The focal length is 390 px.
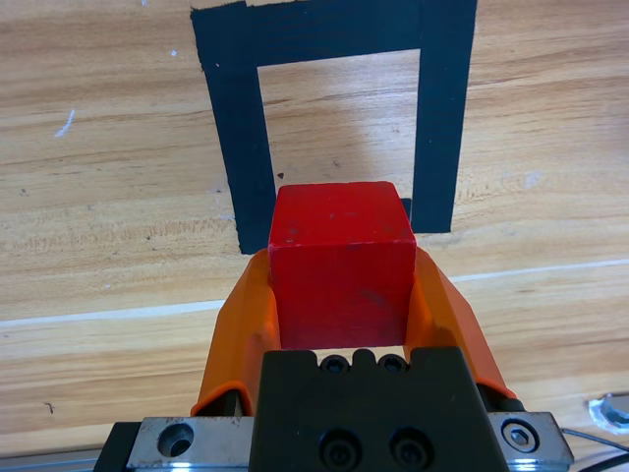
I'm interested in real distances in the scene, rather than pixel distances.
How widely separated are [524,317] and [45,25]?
26.1 centimetres

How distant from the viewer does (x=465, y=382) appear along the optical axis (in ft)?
0.23

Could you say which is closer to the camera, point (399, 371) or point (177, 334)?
point (399, 371)

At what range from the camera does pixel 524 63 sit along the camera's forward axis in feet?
0.49

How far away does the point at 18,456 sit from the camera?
260 millimetres

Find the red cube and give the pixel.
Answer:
(341,265)

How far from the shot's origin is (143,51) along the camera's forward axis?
0.14 m

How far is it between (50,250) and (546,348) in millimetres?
279

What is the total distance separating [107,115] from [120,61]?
2.2 centimetres

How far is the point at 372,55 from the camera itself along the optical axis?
0.15m

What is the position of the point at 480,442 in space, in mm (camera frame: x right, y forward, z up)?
(26, 61, -32)

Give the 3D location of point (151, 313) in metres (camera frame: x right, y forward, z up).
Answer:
(-0.085, 0.204, -0.039)

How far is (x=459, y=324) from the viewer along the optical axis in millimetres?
95

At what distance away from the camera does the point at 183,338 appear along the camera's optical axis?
0.703ft

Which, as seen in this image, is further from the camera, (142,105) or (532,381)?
(532,381)

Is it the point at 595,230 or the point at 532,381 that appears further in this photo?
the point at 532,381

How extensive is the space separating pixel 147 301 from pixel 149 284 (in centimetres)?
1.1

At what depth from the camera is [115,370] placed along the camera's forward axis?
0.734ft
